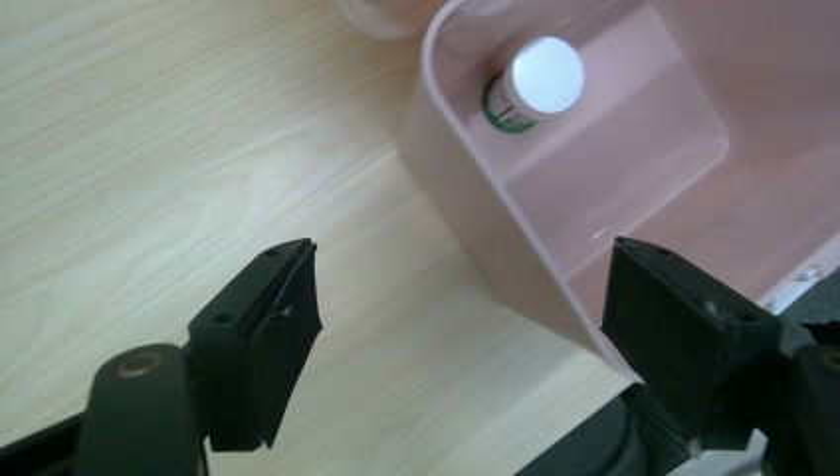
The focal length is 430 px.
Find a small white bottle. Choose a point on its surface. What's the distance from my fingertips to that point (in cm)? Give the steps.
Where the fingertips would meet: at (456, 266), depth: about 11.4 cm
Small white bottle: at (537, 88), depth: about 22.3 cm
Ahead = object depth - fingertip depth = 22.3 - 11.4 = 10.9 cm
Right of the fingertips: about 5.1 cm
Down from the fingertips: about -8.5 cm
Total distance = sqrt(ahead^2 + right^2 + down^2) = sqrt(10.9^2 + 5.1^2 + (-8.5)^2) = 14.7 cm
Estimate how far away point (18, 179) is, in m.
0.233
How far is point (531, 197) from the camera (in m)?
0.281
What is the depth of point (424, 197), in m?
0.272
